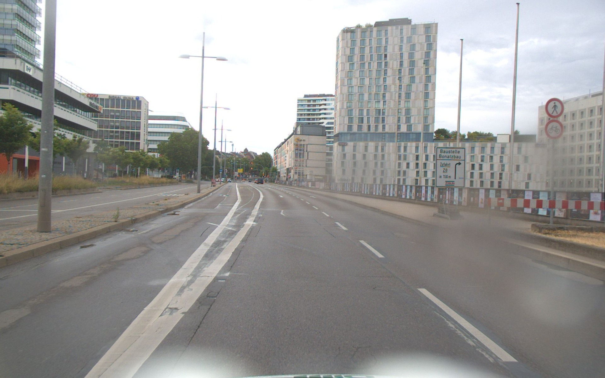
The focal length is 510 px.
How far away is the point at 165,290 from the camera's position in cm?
706

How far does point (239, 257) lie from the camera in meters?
10.1

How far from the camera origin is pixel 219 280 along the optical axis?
7.76 meters

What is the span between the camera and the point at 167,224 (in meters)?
17.0

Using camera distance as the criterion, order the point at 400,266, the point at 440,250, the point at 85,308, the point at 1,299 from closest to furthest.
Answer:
the point at 85,308
the point at 1,299
the point at 400,266
the point at 440,250

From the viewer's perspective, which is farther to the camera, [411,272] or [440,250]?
[440,250]

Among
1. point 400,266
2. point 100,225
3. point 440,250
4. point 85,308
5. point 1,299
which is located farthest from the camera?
point 100,225

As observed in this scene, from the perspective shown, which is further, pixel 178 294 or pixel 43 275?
pixel 43 275

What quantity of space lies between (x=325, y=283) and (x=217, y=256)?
10.4 feet

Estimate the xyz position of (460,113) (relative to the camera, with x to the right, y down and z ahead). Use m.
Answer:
(8.48, -3.83, 28.21)

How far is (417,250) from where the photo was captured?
1133cm

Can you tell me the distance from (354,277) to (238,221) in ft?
35.4

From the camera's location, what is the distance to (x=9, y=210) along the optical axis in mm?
23213

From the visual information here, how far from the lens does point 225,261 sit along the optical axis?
9514mm

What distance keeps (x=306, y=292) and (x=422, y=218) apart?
13613 millimetres

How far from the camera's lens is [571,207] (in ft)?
49.9

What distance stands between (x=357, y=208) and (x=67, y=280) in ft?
72.5

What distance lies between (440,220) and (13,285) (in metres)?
15.1

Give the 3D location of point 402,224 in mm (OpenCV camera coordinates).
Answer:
(3423, 1320, 18323)

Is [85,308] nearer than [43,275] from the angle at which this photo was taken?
Yes

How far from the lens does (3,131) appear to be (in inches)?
1414

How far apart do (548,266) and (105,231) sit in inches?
431

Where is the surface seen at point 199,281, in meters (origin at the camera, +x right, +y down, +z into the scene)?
(-1.61, 1.36, 7.63)
